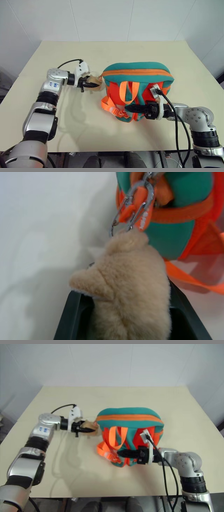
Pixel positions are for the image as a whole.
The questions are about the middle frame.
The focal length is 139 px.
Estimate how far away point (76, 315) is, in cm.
5.7
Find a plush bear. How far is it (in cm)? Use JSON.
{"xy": [129, 287], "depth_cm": 5.8}
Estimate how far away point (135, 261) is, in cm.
6.2
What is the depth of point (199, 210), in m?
0.091
